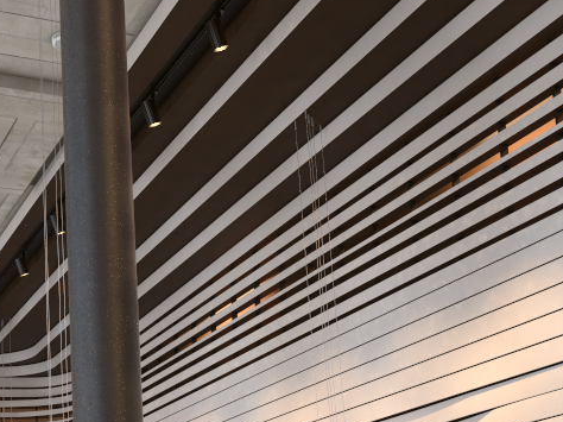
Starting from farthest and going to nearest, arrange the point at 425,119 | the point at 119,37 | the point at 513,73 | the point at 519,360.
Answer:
the point at 425,119 → the point at 513,73 → the point at 519,360 → the point at 119,37

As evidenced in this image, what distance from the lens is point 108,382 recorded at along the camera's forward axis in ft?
17.5

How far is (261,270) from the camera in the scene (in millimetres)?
11621

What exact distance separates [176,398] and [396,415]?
481cm

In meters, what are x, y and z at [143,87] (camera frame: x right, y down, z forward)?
(-1.25, -1.09, 9.69)

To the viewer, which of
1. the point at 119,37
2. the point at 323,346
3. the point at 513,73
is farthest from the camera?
the point at 323,346

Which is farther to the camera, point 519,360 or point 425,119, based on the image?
point 425,119

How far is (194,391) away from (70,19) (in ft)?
24.6

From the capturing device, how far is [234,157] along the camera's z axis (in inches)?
425

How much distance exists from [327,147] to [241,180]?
1.32 meters

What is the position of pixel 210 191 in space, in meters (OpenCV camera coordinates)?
(-0.75, -0.20, 11.24)

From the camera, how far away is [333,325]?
32.8 feet

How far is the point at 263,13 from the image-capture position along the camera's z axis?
8.76 m

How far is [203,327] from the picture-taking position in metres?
12.8

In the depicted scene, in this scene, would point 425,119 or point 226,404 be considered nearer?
point 425,119

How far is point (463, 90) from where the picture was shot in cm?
870

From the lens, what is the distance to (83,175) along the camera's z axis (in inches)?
227

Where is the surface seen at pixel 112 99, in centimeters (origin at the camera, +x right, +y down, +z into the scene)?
(-94, -61, 595)

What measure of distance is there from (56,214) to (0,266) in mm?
2079

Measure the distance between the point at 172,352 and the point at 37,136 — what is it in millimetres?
4344

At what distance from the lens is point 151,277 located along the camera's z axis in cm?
1353

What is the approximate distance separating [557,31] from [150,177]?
4.74m

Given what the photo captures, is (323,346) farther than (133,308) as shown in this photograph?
Yes
